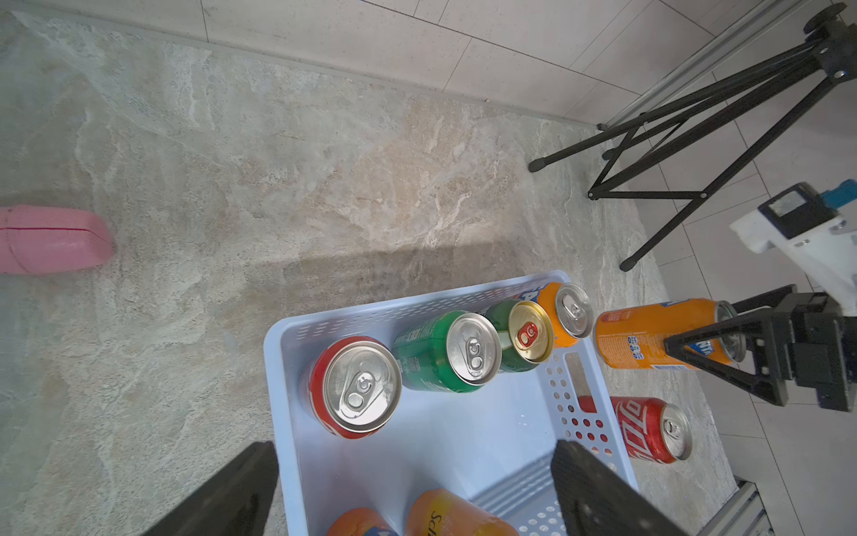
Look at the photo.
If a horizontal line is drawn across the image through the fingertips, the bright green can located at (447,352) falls above it.
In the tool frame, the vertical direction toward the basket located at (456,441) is down.
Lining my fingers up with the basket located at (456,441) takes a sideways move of 1.8 inches to the right.
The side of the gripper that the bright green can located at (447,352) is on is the right.
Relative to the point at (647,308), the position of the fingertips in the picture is lower.
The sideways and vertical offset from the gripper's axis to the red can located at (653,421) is 9.9 inches to the right and 7.0 inches down.
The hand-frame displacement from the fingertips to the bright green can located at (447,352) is 0.9 inches to the right, 2.3 inches down and 4.6 inches forward.
